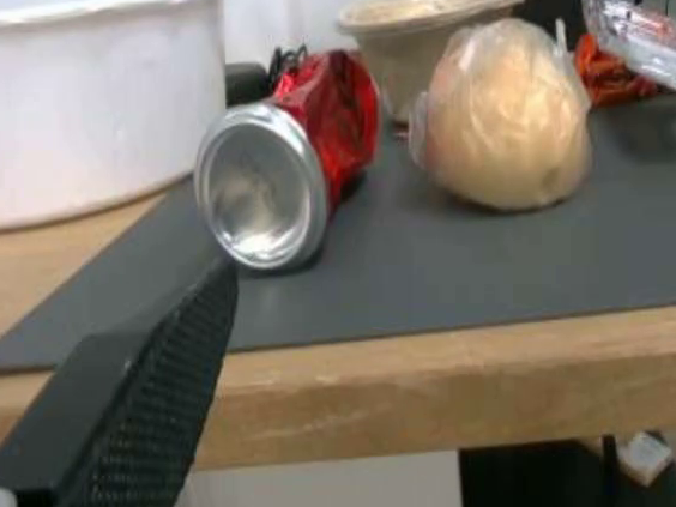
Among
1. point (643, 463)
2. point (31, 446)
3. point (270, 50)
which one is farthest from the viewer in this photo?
point (643, 463)

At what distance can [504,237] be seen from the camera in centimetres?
24.2

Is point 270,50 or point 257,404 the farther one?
point 270,50

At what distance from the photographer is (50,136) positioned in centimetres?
35.3

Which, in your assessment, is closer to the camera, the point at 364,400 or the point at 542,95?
the point at 364,400

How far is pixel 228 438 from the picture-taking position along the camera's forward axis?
0.193 metres

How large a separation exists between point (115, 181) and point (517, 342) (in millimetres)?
279

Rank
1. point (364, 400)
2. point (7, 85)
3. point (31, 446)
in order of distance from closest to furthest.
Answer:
point (31, 446) → point (364, 400) → point (7, 85)

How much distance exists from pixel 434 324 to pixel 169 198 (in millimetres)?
233

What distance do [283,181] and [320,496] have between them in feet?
2.890

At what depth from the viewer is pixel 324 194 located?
236 mm

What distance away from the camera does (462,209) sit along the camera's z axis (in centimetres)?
27.7

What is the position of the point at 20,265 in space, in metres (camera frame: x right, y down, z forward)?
(-0.159, 0.004, 0.324)

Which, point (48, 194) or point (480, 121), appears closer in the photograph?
point (480, 121)

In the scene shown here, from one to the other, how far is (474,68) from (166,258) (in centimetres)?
15.9

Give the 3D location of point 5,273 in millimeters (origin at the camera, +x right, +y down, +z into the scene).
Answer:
(-163, 7, 317)

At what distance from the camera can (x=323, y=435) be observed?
0.611 feet

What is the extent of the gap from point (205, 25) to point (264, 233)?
7.55 inches

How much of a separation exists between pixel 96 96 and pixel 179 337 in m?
0.286

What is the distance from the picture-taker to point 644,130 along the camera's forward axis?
344 mm

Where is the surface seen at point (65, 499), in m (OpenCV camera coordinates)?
(-0.031, 0.021, 0.074)

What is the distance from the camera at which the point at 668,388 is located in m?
0.161

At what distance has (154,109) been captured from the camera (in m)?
0.376
